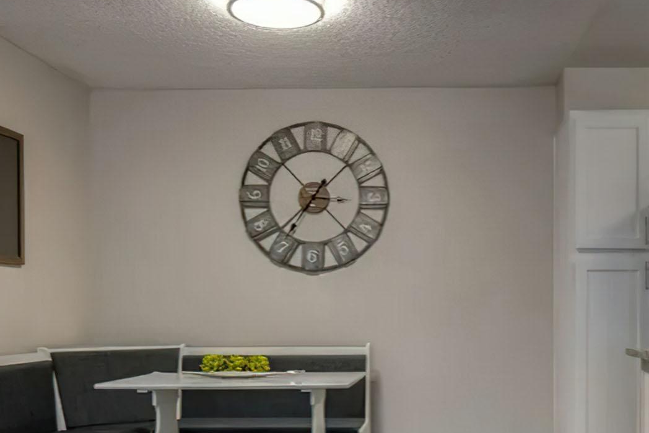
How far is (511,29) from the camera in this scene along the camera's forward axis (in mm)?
4196

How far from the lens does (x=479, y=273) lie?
17.2ft

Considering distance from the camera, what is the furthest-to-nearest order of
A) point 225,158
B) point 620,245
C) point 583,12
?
1. point 225,158
2. point 620,245
3. point 583,12

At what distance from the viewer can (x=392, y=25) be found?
4.21m

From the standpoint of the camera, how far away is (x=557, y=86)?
5207 mm

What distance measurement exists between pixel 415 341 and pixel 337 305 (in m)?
0.52

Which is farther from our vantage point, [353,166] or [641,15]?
[353,166]

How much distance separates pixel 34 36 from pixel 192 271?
1645 millimetres

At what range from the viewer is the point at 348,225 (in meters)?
5.34

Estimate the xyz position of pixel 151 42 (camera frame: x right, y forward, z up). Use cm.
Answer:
(-85, 454, 85)

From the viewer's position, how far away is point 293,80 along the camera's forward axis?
5252 mm

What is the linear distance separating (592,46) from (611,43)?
0.33ft

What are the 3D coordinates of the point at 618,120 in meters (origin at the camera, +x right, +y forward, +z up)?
(1.58, 4.69, 0.51)

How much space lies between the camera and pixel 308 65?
4935 millimetres

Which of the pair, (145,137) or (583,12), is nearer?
(583,12)

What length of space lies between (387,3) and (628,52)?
4.92ft

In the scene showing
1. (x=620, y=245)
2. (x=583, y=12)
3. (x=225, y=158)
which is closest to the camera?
(x=583, y=12)

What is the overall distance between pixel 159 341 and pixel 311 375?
5.18 ft

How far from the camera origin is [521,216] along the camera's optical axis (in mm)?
5242

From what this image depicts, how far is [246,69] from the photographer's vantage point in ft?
16.5

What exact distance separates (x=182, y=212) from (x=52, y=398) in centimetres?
151

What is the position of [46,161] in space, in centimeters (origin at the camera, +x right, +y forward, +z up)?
(-152, 498, 29)
